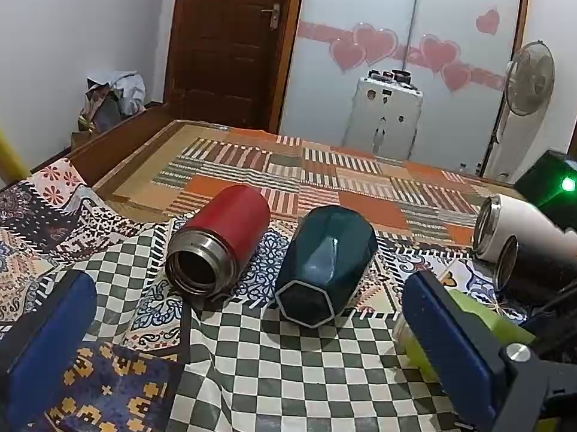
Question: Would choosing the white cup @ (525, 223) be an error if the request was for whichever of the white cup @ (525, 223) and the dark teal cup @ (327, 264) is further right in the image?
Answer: No.

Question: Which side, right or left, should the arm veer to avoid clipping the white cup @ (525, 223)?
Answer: Left.

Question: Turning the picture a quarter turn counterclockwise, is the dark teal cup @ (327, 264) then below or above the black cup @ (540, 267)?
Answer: Below.

